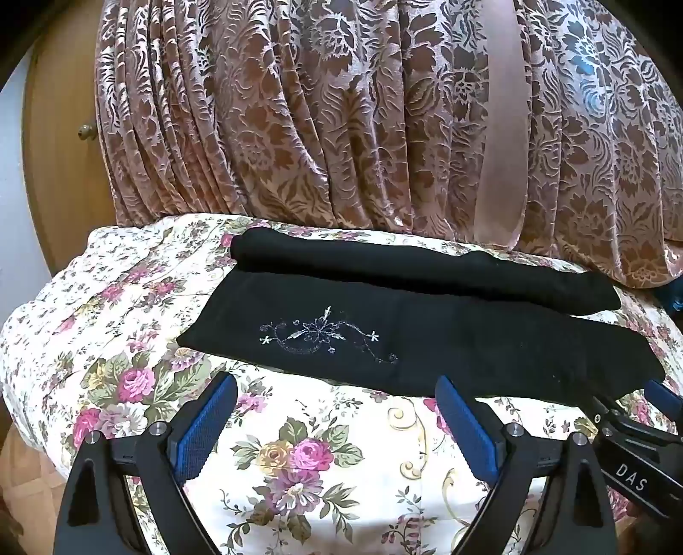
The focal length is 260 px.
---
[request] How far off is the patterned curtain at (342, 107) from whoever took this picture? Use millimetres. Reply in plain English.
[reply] Relative to the camera, the patterned curtain at (342, 107) sits at a depth of 390 mm.
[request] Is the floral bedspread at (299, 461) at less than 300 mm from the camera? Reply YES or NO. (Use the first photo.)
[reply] YES
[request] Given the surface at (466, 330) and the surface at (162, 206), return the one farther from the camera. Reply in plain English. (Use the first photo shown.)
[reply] Of the surface at (466, 330) and the surface at (162, 206), the one farther from the camera is the surface at (162, 206).
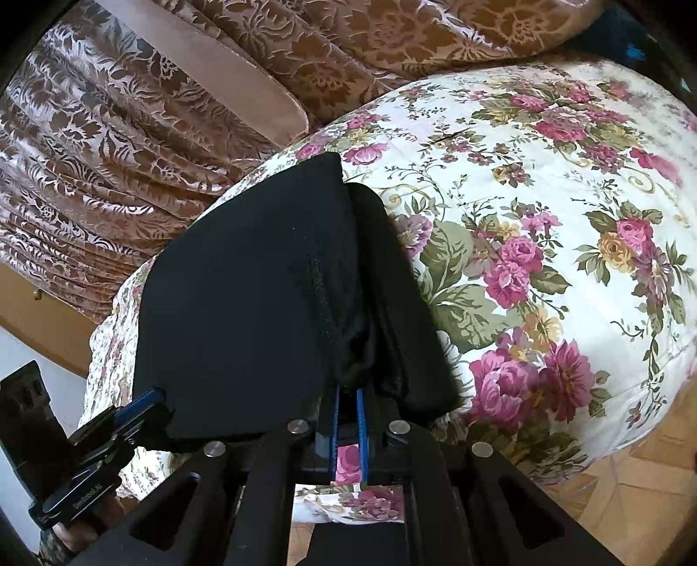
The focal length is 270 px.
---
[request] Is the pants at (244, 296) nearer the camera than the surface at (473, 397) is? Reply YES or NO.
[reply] NO
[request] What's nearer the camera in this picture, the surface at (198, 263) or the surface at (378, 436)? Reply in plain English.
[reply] Of the surface at (198, 263) and the surface at (378, 436), nearest the camera position is the surface at (378, 436).
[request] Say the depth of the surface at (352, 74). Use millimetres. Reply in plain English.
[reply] From the lens, the surface at (352, 74) is about 379 mm away.
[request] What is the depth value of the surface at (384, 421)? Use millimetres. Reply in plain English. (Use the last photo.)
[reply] The distance between the camera and the surface at (384, 421) comes out to 87 mm.
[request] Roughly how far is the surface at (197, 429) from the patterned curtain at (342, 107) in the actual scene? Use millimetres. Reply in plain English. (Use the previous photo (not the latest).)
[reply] Measured in 3D, the distance from the surface at (197, 429) to the patterned curtain at (342, 107) is 509 mm.
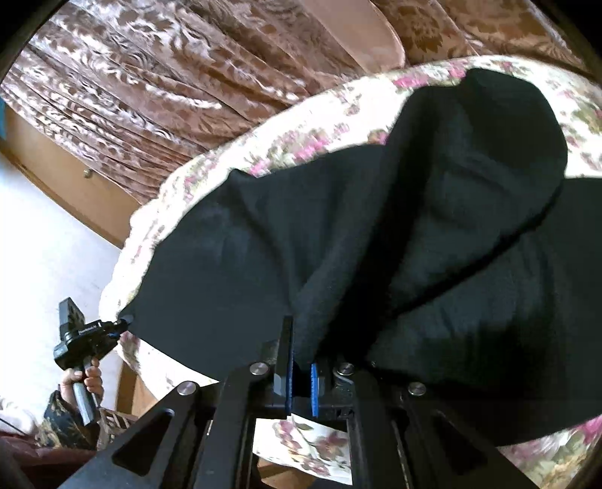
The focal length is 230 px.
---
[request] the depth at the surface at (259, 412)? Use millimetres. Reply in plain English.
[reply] Along the camera's viewing axis, the surface at (259, 412) is 62 mm out.
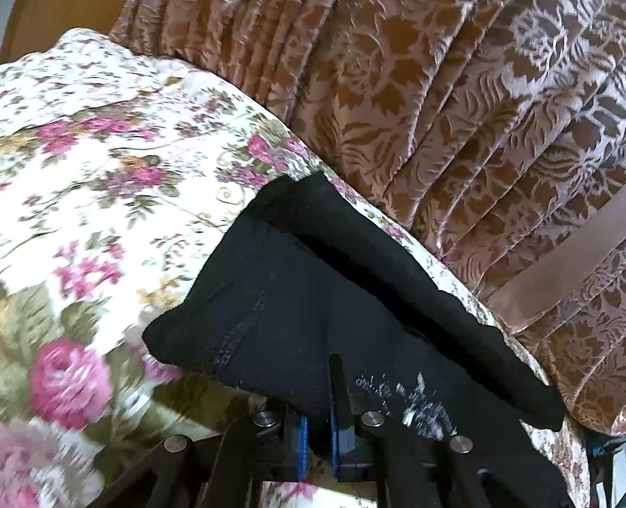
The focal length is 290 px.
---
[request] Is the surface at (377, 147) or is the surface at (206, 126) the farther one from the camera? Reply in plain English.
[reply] For the surface at (377, 147) versus the surface at (206, 126), the deeper object is the surface at (377, 147).
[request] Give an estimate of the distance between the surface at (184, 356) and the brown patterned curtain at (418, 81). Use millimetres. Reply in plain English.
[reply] The Euclidean distance from the surface at (184, 356) to the brown patterned curtain at (418, 81) measures 413 mm.
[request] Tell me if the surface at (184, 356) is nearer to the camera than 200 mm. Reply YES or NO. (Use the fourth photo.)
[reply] YES
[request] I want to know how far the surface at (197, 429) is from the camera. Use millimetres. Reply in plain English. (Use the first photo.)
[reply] The depth at the surface at (197, 429) is 70 mm.
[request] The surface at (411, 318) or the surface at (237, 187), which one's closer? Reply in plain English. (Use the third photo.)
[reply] Between the surface at (237, 187) and the surface at (411, 318), the one that comes first in depth is the surface at (411, 318).
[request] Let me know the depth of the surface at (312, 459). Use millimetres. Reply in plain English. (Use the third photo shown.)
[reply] The distance between the lens and the surface at (312, 459) is 94 mm.
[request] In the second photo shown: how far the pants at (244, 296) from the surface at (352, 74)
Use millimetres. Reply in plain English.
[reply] The actual distance between the pants at (244, 296) and the surface at (352, 74) is close to 492 mm.
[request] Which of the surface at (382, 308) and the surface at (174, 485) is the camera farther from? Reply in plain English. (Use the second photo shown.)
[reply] Of the surface at (382, 308) and the surface at (174, 485), the one with the larger depth is the surface at (382, 308).
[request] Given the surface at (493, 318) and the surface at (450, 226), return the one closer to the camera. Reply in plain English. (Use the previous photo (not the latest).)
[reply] Looking at the surface at (493, 318) and the surface at (450, 226), the camera sits closer to the surface at (493, 318).
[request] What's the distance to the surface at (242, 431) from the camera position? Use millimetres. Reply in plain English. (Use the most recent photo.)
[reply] In camera coordinates, the surface at (242, 431) has a depth of 67 mm.
